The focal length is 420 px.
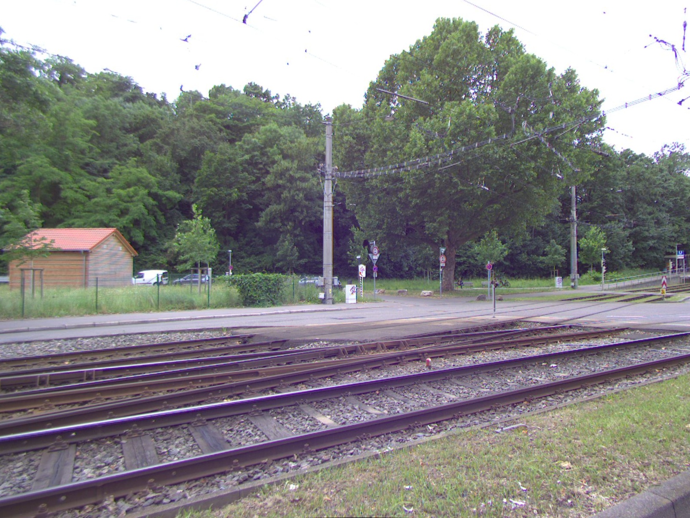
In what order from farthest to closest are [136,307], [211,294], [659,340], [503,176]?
1. [503,176]
2. [211,294]
3. [136,307]
4. [659,340]

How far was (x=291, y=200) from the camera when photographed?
51.1 metres

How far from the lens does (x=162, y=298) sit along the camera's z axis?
2148 centimetres

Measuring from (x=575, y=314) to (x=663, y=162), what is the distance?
7562cm

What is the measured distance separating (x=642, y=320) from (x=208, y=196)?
1815 inches

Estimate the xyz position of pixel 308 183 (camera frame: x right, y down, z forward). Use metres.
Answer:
(-4.25, -8.40, 49.50)

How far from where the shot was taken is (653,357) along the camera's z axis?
7.50 m

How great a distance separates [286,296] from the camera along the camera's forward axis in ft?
82.1

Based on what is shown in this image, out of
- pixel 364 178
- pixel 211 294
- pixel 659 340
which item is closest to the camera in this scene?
pixel 659 340

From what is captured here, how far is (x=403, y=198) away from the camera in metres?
33.3

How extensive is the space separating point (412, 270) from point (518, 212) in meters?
24.6

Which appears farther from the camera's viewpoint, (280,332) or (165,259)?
(165,259)

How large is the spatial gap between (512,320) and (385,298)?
1380 centimetres

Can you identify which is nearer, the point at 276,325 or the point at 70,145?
the point at 276,325

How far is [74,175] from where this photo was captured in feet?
170

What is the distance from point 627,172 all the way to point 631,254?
12522 mm

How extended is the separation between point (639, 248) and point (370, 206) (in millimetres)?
45783

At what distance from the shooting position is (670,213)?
65.5 m

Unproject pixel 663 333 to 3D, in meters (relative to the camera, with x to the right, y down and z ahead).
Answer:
(8.32, 1.87, 10.76)

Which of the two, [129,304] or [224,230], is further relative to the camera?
[224,230]

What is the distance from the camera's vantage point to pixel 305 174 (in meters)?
51.5

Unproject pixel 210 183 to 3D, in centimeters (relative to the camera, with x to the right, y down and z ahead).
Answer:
(-1779, -960, 5711)

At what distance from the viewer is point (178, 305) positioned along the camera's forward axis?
2125cm
